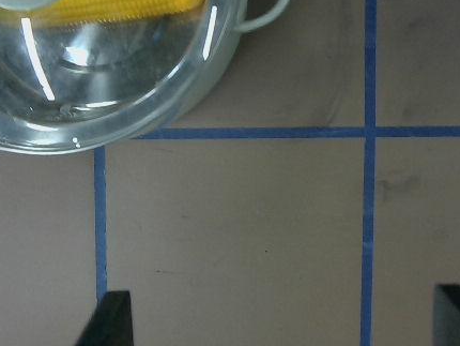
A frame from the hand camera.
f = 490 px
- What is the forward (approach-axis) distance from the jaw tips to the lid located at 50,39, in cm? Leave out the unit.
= 23.6
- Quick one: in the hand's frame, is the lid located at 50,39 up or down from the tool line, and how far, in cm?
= 9.6 up
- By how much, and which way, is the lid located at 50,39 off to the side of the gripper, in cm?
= 16.2 to the left
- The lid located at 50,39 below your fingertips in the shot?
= no
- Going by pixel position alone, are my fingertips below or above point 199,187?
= below
